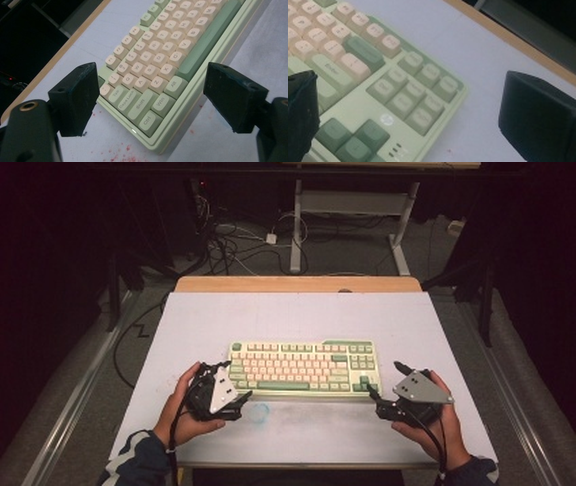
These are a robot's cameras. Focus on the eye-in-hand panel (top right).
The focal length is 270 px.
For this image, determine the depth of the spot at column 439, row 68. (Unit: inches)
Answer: 10.4 inches
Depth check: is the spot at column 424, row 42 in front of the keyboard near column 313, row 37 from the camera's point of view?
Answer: nope
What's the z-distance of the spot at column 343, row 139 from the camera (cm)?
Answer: 16.8 centimetres
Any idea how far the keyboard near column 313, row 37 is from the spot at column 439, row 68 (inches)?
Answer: 4.8 inches
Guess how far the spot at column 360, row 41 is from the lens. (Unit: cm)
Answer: 22.9 centimetres
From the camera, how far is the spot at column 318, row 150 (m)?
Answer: 0.161 metres
